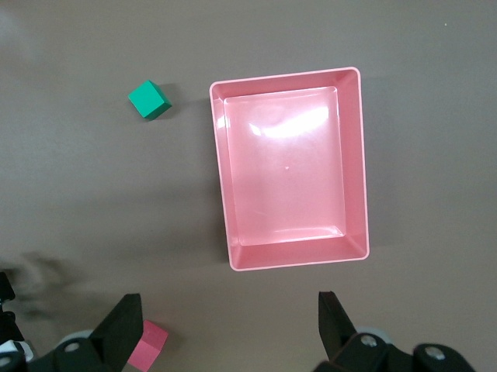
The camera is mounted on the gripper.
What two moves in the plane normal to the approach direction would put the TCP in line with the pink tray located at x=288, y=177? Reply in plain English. Along its own axes, the gripper should go toward the pink tray located at x=288, y=177 by 0.090 metres right and 0.029 metres up.
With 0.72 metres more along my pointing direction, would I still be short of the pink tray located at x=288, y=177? No.
